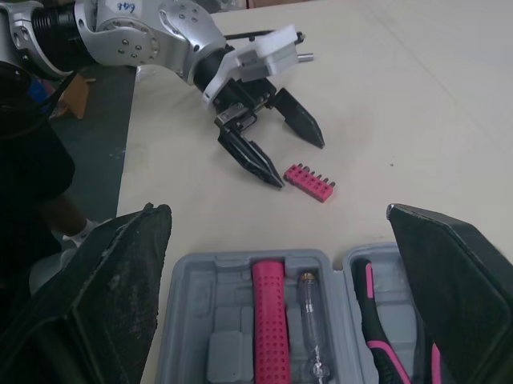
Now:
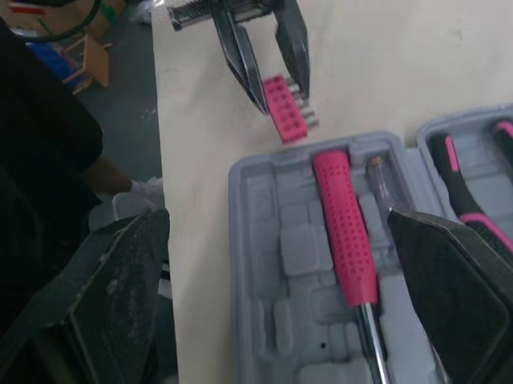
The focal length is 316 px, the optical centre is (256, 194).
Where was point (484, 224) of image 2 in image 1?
[386, 352]
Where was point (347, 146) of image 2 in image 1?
[284, 258]
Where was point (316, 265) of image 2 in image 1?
[237, 375]
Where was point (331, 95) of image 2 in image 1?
[281, 199]
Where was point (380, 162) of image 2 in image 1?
[309, 278]
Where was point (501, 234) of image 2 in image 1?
[398, 365]
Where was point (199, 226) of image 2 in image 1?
hidden
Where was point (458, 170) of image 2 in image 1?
[372, 297]
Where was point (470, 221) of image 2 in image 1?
[375, 348]
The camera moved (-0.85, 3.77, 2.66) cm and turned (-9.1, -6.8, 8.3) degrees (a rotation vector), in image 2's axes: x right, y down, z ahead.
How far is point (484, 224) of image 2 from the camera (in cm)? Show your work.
Match in image 1: (386, 352)
Lens distortion: small
Corrected for the turn = (386, 352) rotated by (9.1, 6.8, -8.3) degrees = (441, 278)
Disparity in y = 278 - 224 = 54 px
Pixels from centre = 278 - 194 = 84 px
Depth = (focal length * move down - pixels from centre * move ahead) / disparity = (316 * 3.77 - 84 * 2.66) / 54 = (1191.32 - 223.44) / 54 = 967.88 / 54 = 17.9 cm
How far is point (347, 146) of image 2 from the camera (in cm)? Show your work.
Match in image 1: (284, 258)
Lens distortion: small
Corrected for the turn = (284, 258) rotated by (9.1, 6.8, -8.3) degrees = (327, 200)
Disparity in y = 200 - 146 = 54 px
Pixels from centre = 200 - 194 = 6 px
Depth = (focal length * move down - pixels from centre * move ahead) / disparity = (316 * 3.77 - 6 * 2.66) / 54 = (1191.32 - 15.96) / 54 = 1175.36 / 54 = 21.8 cm
